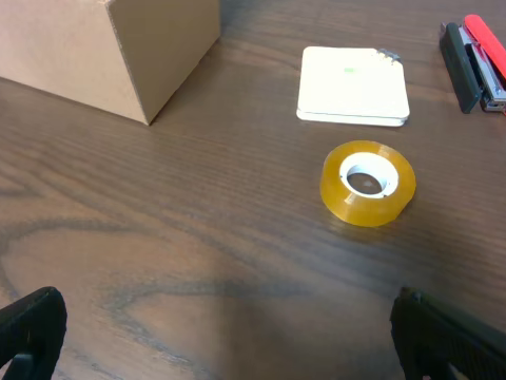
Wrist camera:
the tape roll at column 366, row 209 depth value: 20.3 centimeters
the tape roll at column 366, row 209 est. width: 5.4 centimeters
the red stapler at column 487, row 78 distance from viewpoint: 25.4 centimeters
